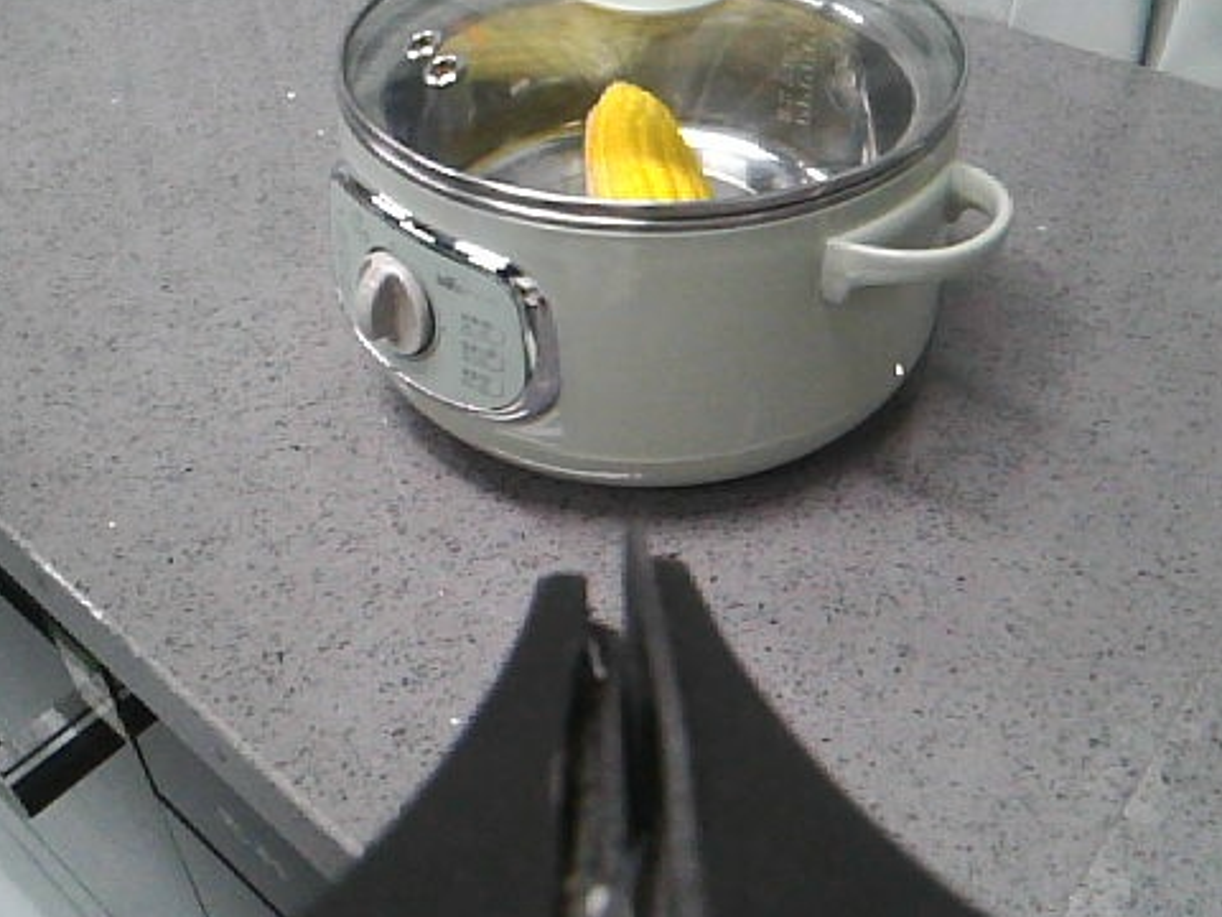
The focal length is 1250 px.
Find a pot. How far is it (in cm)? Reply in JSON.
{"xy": [604, 340], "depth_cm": 41.4}
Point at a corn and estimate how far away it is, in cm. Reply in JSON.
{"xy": [637, 159], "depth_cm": 50.4}
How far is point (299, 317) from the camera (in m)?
0.575
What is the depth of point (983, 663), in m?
0.421
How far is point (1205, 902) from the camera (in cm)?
35.6
